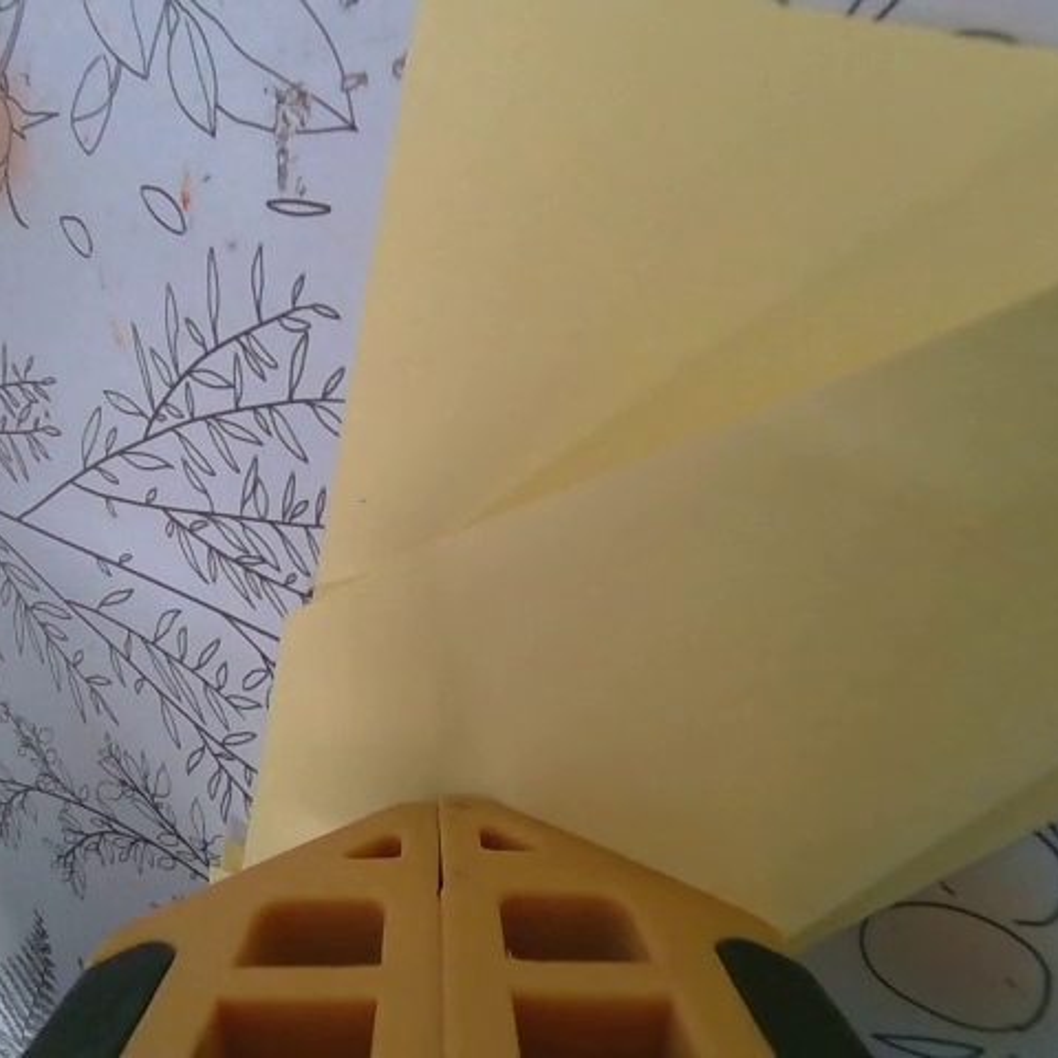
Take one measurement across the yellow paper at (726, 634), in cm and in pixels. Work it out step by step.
Physical size ≈ 4.0 cm
Edge pixels: (653, 455), (841, 914)
Apparent size = √((841 - 653)² + (914 - 455)²) = 496 px
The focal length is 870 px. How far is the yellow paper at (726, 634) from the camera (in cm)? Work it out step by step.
Distance = focal length × physical size / apparent size = 870 × 4.0 / 496 = 7.0 cm
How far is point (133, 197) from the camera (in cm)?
9.4
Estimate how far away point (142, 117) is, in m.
0.09
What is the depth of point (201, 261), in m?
0.09
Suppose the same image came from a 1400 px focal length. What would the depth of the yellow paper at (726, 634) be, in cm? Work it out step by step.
Distance = focal length × physical size / apparent size = 1400 × 4.0 / 496 = 11.3 cm
